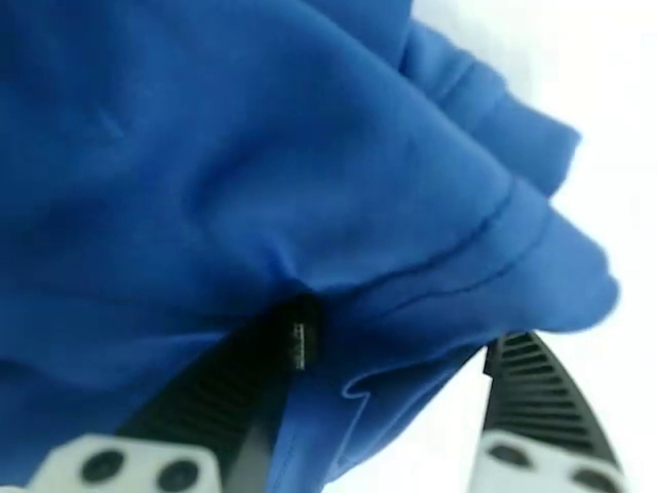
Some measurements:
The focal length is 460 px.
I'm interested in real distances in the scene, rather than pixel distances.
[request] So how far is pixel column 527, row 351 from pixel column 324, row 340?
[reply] Approximately 5.0cm.
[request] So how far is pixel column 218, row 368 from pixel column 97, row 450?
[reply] Approximately 3.0cm.
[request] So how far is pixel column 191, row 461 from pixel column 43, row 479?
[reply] Approximately 2.1cm.
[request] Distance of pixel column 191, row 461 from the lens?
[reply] Estimated at 7.2cm.
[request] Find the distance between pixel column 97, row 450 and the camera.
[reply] Somewhere near 7.2cm.
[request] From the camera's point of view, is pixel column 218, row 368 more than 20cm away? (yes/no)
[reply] No.
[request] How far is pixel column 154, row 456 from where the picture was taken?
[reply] I'd say 7.2cm.
